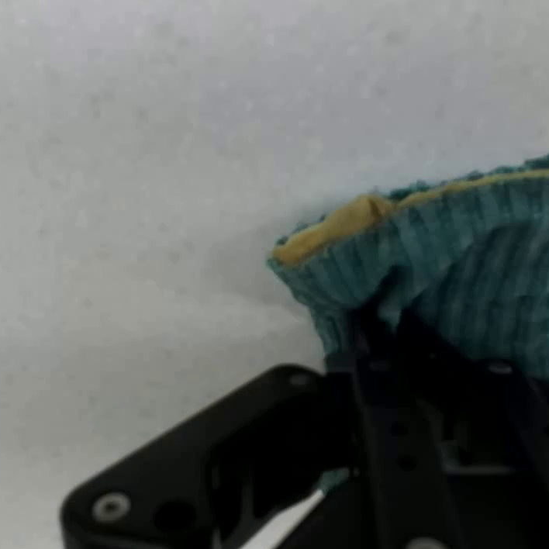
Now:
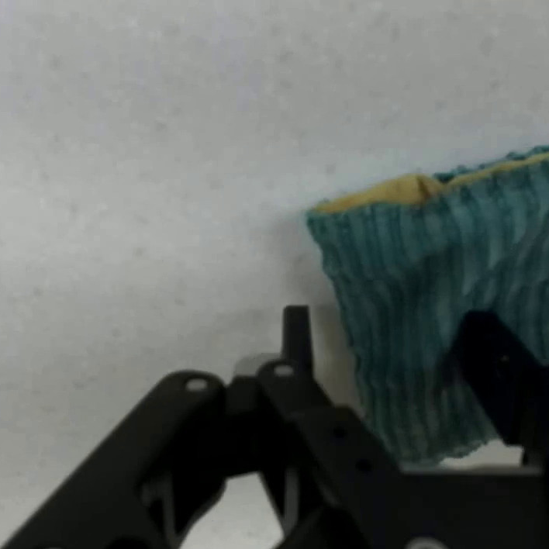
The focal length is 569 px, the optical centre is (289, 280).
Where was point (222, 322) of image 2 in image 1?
hidden
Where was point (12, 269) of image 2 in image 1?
[36, 437]
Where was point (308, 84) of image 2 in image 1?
[289, 336]
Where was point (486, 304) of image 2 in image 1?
moved
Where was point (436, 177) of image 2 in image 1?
moved
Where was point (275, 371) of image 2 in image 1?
on the gripper
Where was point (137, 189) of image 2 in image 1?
[145, 393]
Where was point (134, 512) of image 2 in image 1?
on the gripper
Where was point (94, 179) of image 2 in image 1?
[110, 383]
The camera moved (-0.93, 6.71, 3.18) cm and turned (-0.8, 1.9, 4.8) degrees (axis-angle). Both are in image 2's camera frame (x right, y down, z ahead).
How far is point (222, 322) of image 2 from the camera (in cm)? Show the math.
In image 1: hidden, so can't triangulate
Depth by eye ~ 18.8 cm
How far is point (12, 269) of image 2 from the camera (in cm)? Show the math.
In image 1: (36, 437)
Lens distortion: small
With the camera's turn undone = (36, 437) rotated by (0.8, -1.9, -4.8) degrees = (28, 452)
Parallax in y = 452 - 269 = 183 px
Pixels from centre = 452 - 280 = 172 px
Depth = (focal length * move down - pixels from centre * move ahead) / parallax = (569 * 6.71 - 172 * 3.18) / 183 = (3817.99 - 546.96) / 183 = 3271.03 / 183 = 17.9 cm
